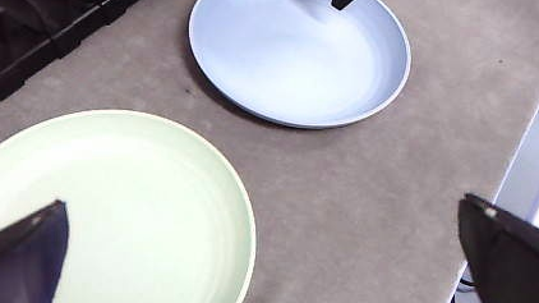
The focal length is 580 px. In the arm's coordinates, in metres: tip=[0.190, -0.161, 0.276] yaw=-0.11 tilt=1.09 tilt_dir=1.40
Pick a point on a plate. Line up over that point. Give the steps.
Plate: pixel (157, 270)
Going straight down, the gripper lands: below the picture
Gap right in the picture: about -0.046 m
Gap up in the picture: about 0.112 m
Picture right, in the arm's axes = (cos(yaw), sin(yaw)) = (cos(-0.11), sin(-0.11)) = (0.994, -0.110)
Picture up, in the arm's axes = (-sin(yaw), cos(yaw)) = (0.110, 0.994)
Move = gap right * picture right + gap up * picture up = -0.046 * (0.994, -0.110) + 0.112 * (0.110, 0.994) = (-0.033, 0.116) m
Goal = tip + move = (0.190, -0.161) + (-0.033, 0.116) = (0.157, -0.045) m
Length of the move = sqrt((-0.033)^2 + 0.116^2) = 0.121 m
Lined up already (within 0.02 m)? 0.121 >= 0.02, so no
